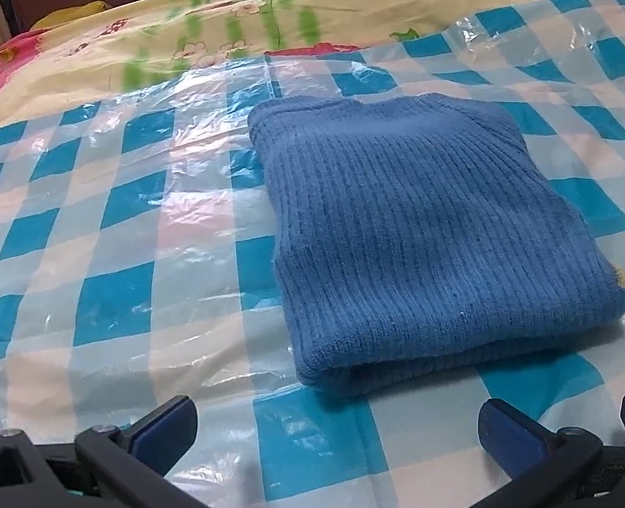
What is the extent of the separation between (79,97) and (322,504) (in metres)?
0.571

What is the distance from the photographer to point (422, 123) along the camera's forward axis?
0.276 meters

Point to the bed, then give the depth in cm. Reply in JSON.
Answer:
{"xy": [218, 15], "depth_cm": 56.5}

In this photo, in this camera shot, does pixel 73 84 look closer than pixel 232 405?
No

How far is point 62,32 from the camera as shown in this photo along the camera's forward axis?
896 mm

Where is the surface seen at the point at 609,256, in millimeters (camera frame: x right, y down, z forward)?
(192, -4, 235)

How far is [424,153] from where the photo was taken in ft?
0.808

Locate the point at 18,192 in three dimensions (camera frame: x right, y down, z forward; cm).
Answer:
(-30.1, -7.1, 36.7)

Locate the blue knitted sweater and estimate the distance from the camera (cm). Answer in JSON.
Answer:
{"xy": [422, 241], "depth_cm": 20.6}

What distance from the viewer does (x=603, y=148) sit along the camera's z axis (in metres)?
0.312

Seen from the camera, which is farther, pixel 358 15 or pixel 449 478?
pixel 358 15

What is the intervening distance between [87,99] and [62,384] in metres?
0.427

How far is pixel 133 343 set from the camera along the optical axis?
229 millimetres

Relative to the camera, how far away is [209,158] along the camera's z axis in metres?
0.351

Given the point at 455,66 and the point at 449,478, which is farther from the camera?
the point at 455,66

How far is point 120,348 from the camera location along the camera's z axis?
22.8cm

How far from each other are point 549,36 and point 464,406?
48.2cm

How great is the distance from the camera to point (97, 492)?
0.257 feet

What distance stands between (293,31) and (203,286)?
0.434 m

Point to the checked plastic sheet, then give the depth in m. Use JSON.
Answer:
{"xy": [44, 269], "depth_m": 0.284}
